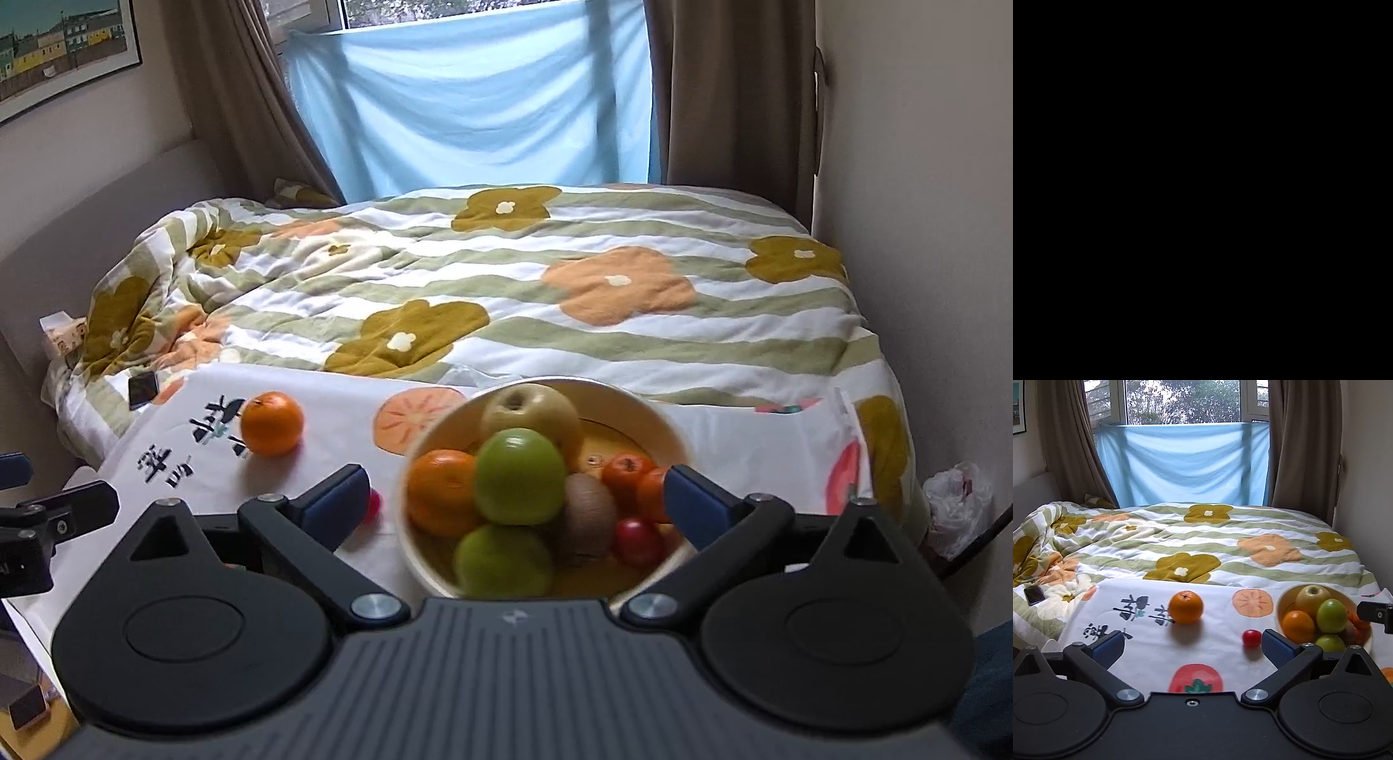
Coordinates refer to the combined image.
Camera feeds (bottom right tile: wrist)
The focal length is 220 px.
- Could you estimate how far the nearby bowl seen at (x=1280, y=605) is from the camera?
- ~1.2 ft
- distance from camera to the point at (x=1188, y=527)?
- ~3.7 ft
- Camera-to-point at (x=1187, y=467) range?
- ~5.0 ft
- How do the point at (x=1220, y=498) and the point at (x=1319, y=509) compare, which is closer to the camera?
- The point at (x=1319, y=509)
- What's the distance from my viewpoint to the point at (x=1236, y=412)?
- ~4.2 ft
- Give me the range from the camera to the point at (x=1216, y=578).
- ~2.5 ft
